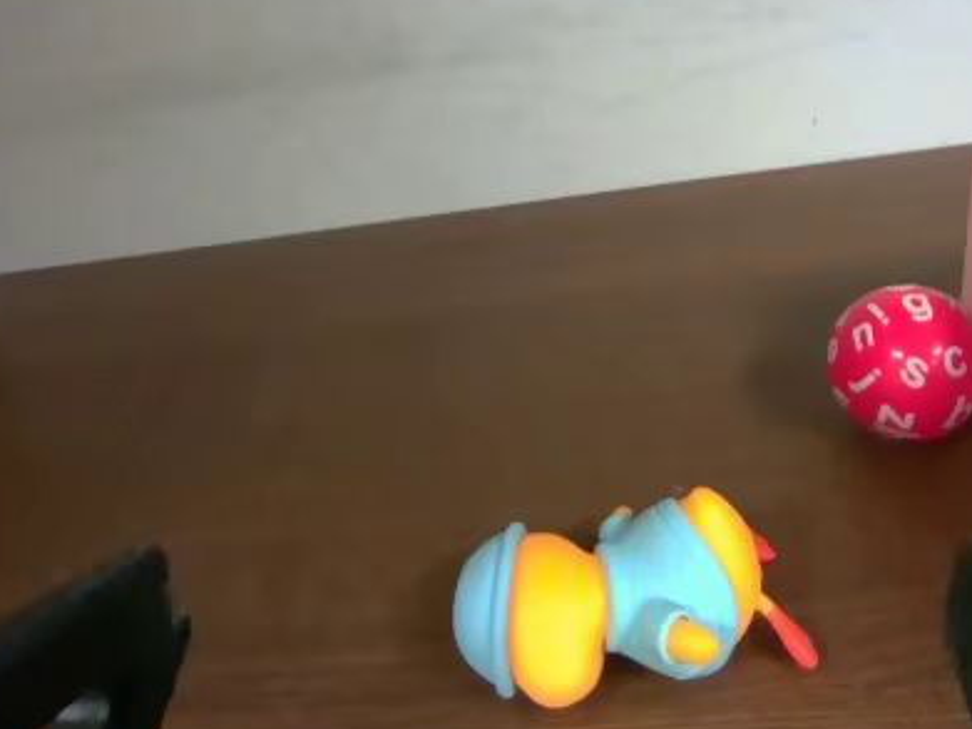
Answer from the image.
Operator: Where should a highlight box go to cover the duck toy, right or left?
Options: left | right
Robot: right
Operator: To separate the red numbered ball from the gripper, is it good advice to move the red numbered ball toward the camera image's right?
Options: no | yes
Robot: yes
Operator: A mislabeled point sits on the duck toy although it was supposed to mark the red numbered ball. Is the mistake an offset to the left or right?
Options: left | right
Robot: left
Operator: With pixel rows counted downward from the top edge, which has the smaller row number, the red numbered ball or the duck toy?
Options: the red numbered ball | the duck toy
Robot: the red numbered ball
